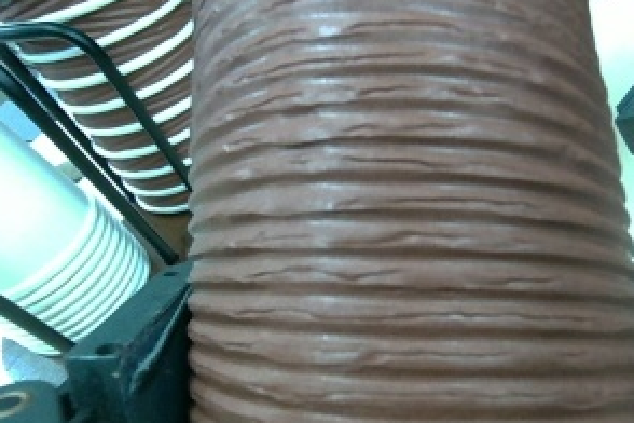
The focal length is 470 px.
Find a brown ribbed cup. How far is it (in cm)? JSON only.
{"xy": [421, 357], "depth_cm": 5.0}
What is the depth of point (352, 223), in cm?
5.4
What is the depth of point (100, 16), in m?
0.197
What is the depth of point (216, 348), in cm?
6.2
